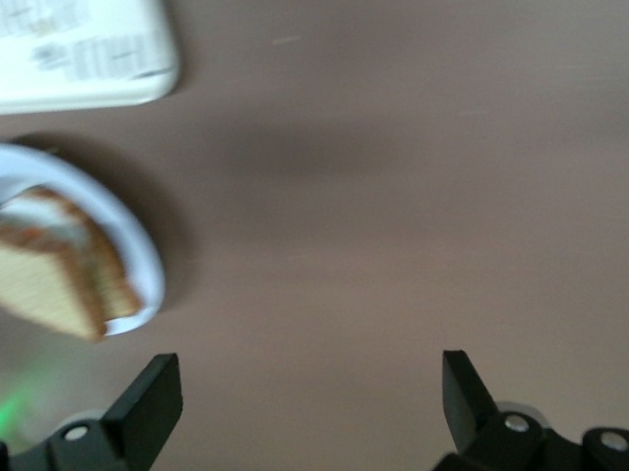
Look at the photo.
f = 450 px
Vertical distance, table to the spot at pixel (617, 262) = 0.0 cm.
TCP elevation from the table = 18.7 cm.
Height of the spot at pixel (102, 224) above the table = 1.9 cm.
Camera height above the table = 29.0 cm.
